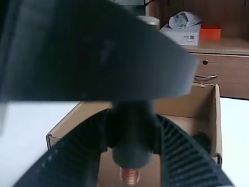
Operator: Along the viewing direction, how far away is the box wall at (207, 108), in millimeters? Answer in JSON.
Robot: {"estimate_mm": 324}
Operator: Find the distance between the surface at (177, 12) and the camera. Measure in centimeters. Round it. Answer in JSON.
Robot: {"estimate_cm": 112}
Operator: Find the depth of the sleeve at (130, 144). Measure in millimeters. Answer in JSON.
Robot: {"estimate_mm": 119}
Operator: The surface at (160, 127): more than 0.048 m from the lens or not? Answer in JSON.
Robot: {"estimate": true}
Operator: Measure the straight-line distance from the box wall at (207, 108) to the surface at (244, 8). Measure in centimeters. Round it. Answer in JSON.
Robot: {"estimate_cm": 86}
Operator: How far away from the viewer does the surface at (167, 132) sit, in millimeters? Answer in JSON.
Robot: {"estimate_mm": 111}
